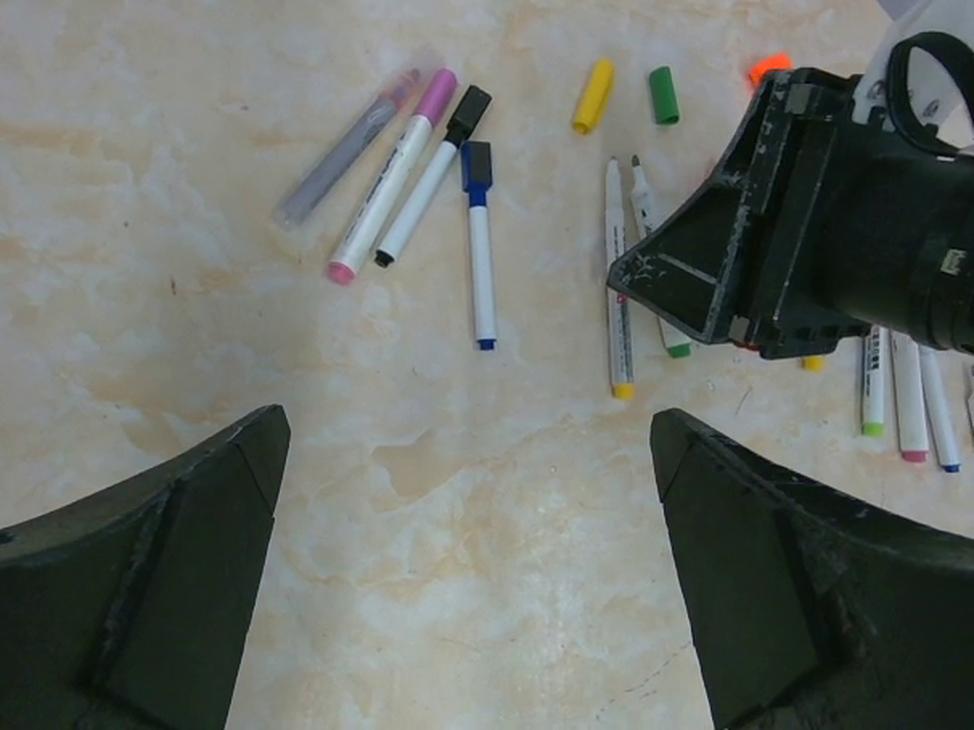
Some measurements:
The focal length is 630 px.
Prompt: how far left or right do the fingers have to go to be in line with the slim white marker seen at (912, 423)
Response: I'd say 10.1 in right.

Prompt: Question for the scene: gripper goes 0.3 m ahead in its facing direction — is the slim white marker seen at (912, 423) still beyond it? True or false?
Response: False

